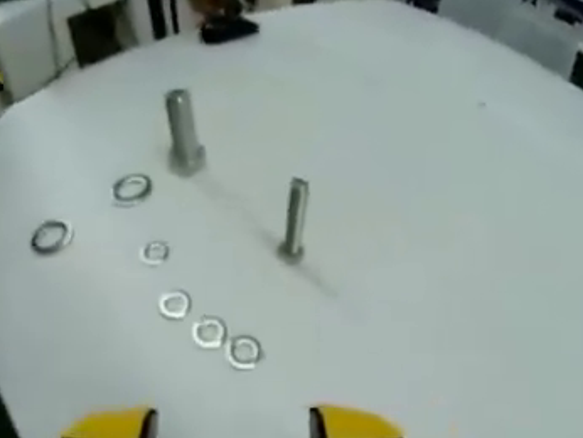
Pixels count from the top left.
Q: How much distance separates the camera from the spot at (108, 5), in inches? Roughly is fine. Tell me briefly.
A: From the lens, the spot at (108, 5) is about 66in away.
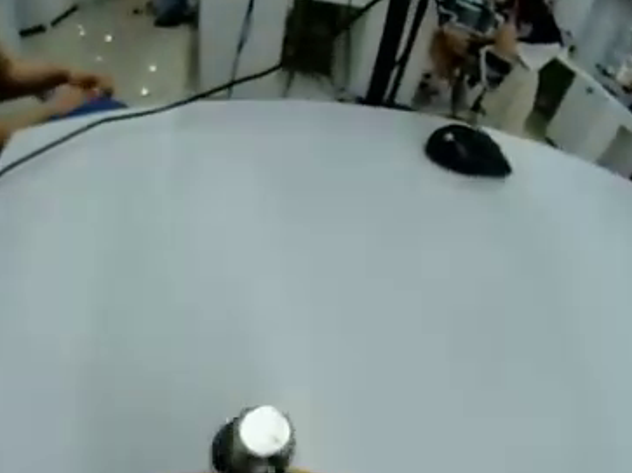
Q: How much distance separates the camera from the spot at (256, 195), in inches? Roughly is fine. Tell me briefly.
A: From the lens, the spot at (256, 195) is about 11in away.
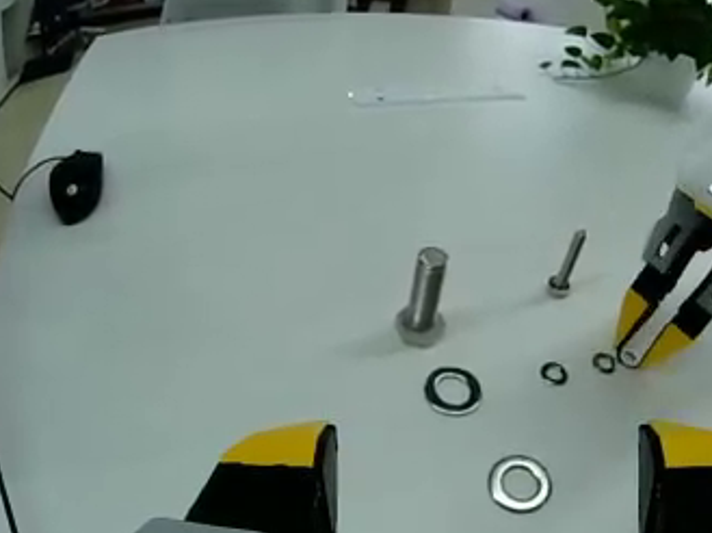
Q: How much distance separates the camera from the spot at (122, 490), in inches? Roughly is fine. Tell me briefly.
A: From the lens, the spot at (122, 490) is about 8in away.
